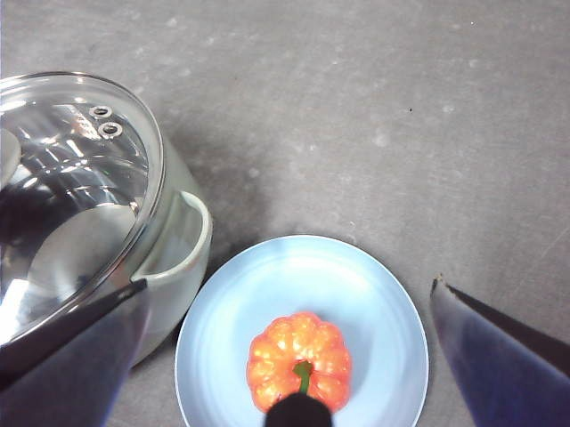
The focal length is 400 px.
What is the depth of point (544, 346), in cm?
8.9
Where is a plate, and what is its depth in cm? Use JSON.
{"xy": [294, 268], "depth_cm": 37.2}
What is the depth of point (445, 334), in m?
0.12
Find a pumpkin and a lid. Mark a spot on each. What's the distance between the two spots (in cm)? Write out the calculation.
Pumpkin: at (298, 357), depth ≈ 28.4 cm
Lid: at (62, 178), depth ≈ 38.4 cm
Offset in the image plane ≈ 26.0 cm
Depth offset = 38.4 - 28.4 = 10.0 cm
Distance = sqrt(offset in the image plane^2 + depth offset^2) = sqrt(26.0^2 + 10.0^2) = 27.9 cm
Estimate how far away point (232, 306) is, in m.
0.36
